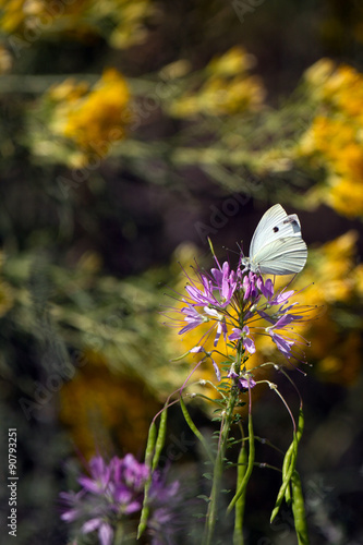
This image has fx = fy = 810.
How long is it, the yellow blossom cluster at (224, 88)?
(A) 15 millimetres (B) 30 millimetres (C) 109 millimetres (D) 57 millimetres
D
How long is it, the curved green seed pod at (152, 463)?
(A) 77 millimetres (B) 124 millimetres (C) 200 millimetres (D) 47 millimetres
D
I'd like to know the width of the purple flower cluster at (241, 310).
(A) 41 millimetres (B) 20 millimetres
A
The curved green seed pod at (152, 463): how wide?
4 millimetres
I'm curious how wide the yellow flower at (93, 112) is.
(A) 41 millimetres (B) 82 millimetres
A
